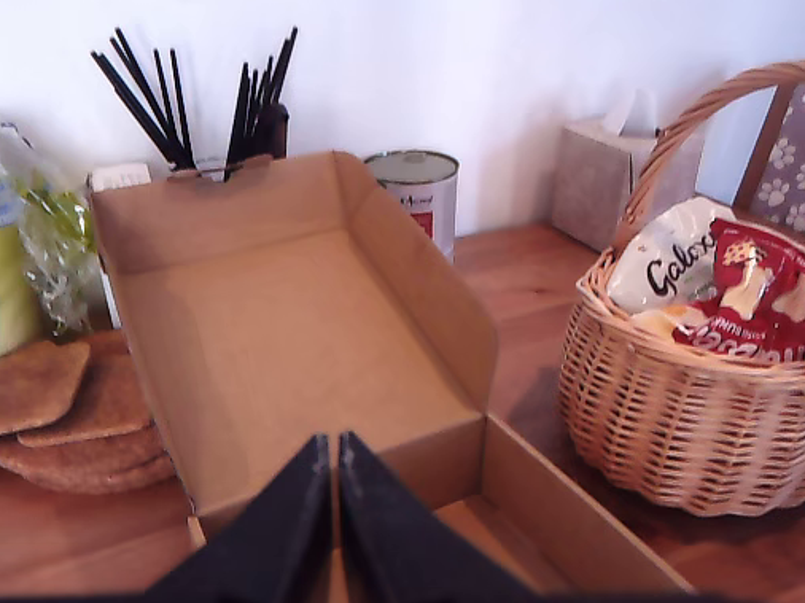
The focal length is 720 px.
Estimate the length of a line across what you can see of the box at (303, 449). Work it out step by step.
Real span ≈ 20.5 cm
Edge pixels: (201, 524), (487, 316)
Apparent span = sqrt((487 - 201)^2 + (524 - 316)^2) = 354 px
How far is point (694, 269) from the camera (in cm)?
48.2
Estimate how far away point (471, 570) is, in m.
0.084
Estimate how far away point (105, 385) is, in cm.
60.4
